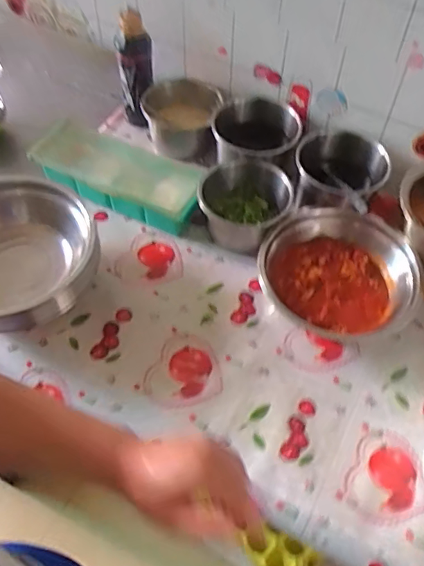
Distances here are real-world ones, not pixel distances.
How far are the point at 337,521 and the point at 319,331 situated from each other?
0.244 meters

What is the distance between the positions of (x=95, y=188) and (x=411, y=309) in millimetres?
532

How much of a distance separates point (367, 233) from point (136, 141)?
1.621 feet

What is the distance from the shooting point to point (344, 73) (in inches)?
32.98

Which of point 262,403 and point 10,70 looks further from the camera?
point 10,70

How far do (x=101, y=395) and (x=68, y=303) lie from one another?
13.7 cm

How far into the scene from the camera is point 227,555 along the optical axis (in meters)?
1.229

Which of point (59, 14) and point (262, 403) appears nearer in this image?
point (262, 403)

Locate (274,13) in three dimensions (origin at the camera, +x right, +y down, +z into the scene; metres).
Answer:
(0.101, -0.439, 0.818)

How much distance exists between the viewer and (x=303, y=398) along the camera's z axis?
710mm

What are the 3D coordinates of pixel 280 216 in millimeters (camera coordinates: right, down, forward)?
(110, -105, 800)

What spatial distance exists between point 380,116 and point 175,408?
0.593m

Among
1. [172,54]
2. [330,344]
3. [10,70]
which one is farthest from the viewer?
[10,70]

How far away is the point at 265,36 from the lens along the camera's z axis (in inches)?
33.65

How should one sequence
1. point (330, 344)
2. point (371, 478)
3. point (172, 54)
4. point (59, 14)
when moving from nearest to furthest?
point (371, 478), point (330, 344), point (172, 54), point (59, 14)

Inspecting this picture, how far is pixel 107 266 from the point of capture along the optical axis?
831 millimetres

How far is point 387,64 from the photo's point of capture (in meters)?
0.793

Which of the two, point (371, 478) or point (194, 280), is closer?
point (371, 478)

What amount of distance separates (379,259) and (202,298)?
0.959 ft

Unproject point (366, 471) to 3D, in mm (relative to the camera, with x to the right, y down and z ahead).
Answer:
(201, 245, 657)

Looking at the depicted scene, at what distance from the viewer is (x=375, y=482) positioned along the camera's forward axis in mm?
650

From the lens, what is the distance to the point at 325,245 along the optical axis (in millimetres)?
833

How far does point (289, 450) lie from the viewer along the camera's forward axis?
66.6cm
